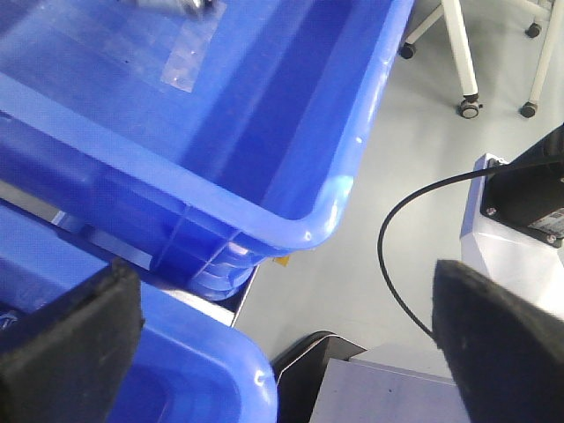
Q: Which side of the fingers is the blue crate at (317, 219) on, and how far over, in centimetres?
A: Right by 1.9 centimetres
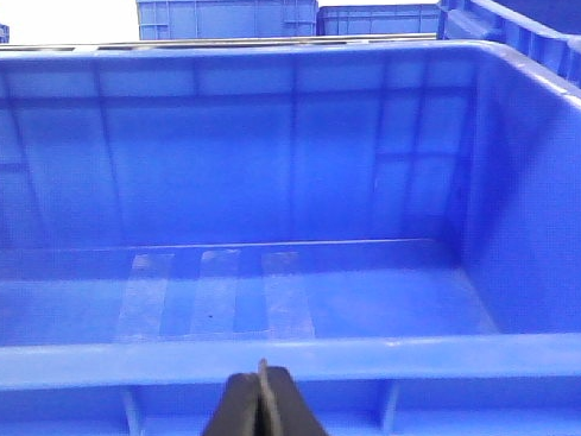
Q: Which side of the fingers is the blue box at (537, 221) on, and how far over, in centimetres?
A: Right by 15.6 centimetres
